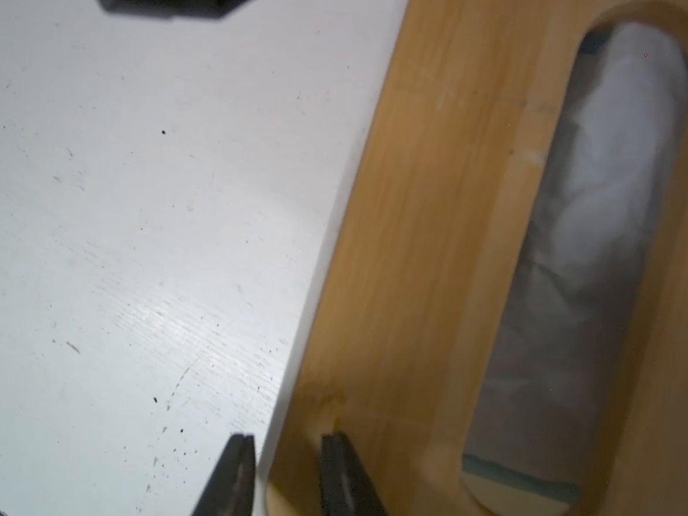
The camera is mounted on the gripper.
**Question:** how far away is the point at x=58, y=352 from the camera in this shot
No need to be exact.
**Answer:** Its depth is about 212 millimeters.

**Question:** What's the depth of the point at x=56, y=214 in this frame? No need to be exact.
**Answer:** Roughly 203 millimeters from the viewpoint.

**Question:** I want to know how far the point at x=673, y=27 is from the camera. No need to be exact.
**Answer:** I'd say 113 millimeters.

**Question:** What's the additional depth of the point at x=250, y=217 compared with the point at x=647, y=296? No need to be exact.
**Answer:** Roughly 88 millimeters.

**Question:** Estimate the distance that separates the point at x=96, y=61 and the point at x=56, y=214. No need to be exact.
**Answer:** My estimate is 84 millimeters.

**Question:** distance from camera to the point at x=96, y=61? No need to be exact.
**Answer:** The camera is 194 millimeters from the point at x=96, y=61.

